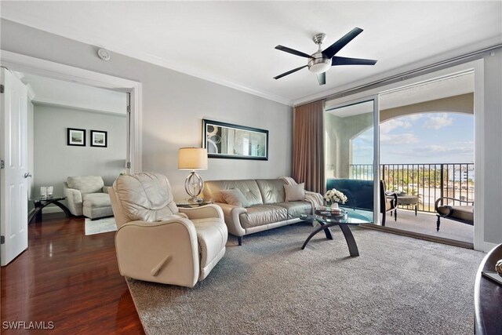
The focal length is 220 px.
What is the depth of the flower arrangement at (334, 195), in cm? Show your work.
Edges: (325, 192), (345, 202)
Actual span ≈ 30.7 cm
Span in the image = √((345 - 325)² + (202 - 192)²) = 22 px
Distance from the camera = focal length × actual span / span in the image = 220 × 30.7 / 22 = 307.0 cm
